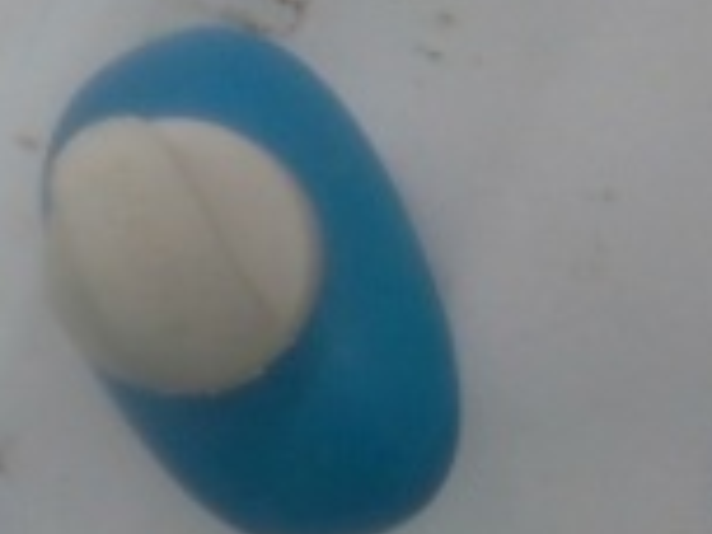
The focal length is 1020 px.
The distance from the camera to the bottle located at [278, 316] is 119 millimeters.
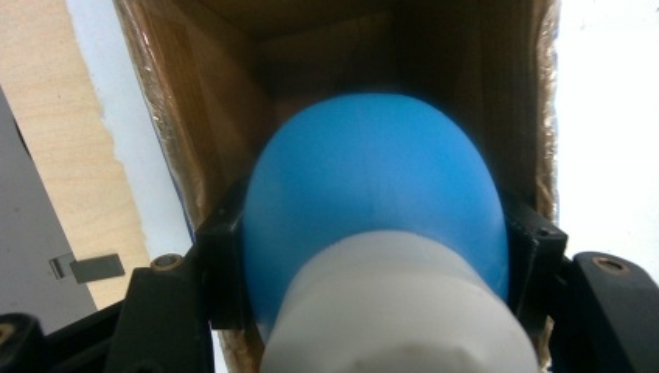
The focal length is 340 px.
The distance from the camera to the box located at [235, 101] is 139 millimeters.
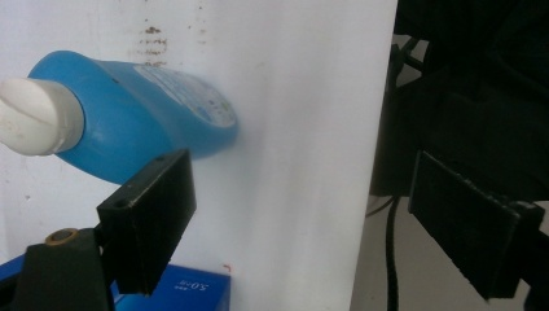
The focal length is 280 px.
The distance from the camera to the white sheet located at [304, 97] is 281 millimeters.
